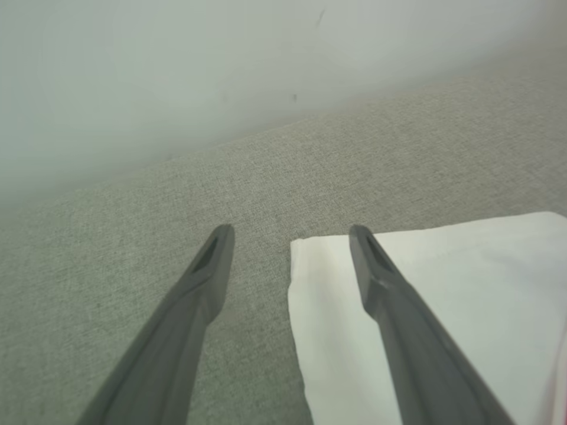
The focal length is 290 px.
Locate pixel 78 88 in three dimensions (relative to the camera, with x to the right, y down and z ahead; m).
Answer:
(-0.189, -0.114, 0.260)

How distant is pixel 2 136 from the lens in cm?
25.7

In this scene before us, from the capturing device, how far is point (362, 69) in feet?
1.254

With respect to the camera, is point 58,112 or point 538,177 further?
point 58,112

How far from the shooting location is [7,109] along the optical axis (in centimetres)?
24.5

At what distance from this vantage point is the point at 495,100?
0.232m

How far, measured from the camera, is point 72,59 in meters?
0.242

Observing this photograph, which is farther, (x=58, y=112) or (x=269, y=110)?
(x=269, y=110)

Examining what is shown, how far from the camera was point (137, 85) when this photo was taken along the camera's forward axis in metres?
0.281

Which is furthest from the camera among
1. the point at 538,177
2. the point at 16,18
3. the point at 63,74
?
the point at 63,74

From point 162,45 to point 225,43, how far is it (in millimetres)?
61

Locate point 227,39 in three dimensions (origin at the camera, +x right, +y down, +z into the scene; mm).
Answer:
(-56, -172, 288)

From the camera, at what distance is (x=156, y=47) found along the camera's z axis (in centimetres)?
26.6

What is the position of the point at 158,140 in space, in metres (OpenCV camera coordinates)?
(-0.144, -0.083, 0.330)

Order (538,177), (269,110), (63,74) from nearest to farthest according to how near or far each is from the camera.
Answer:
(538,177) < (63,74) < (269,110)

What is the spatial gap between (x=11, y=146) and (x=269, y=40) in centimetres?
27.8

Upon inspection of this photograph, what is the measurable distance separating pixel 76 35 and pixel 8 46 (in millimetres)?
51

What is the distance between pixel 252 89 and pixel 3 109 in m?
0.237

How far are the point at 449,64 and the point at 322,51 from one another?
196mm

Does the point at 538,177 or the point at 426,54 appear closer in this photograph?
the point at 538,177

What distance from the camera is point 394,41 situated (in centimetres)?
37.3

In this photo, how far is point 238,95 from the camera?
336 millimetres

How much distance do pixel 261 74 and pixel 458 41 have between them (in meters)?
0.290
